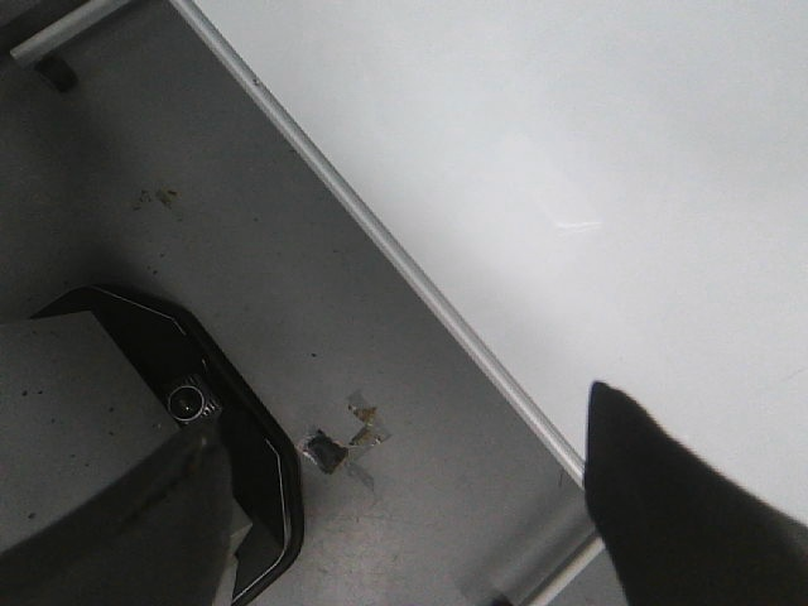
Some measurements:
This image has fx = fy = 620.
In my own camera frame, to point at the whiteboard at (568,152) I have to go up.
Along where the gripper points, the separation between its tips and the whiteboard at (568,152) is 23.0 centimeters.
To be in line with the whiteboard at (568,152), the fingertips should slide 8.3 centimeters to the right.
